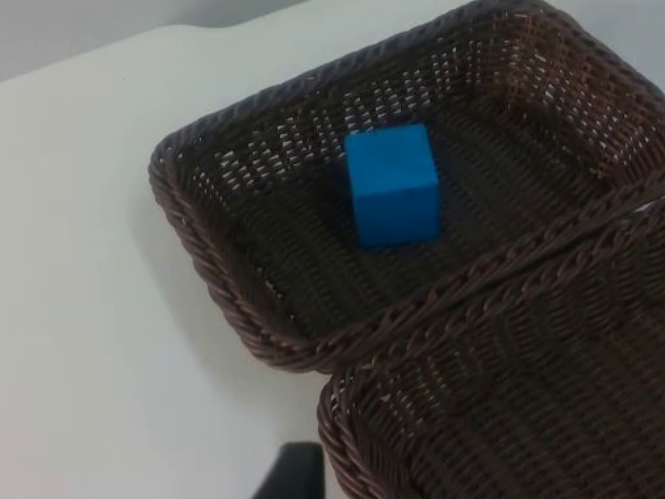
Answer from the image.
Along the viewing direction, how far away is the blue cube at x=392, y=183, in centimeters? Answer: 46.2 centimetres
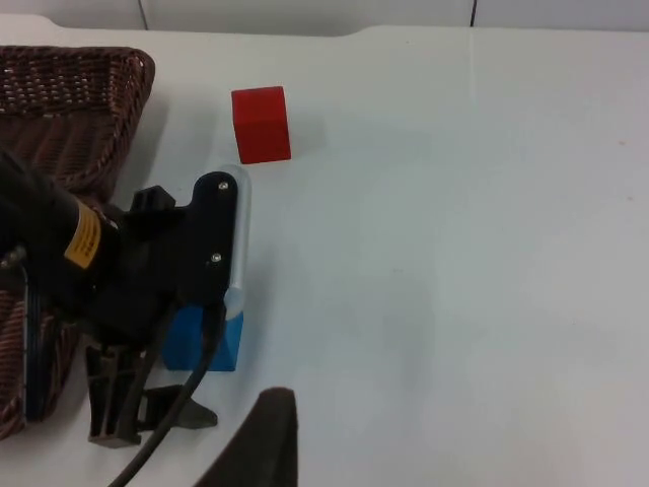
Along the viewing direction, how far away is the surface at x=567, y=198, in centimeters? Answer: 53.9 centimetres
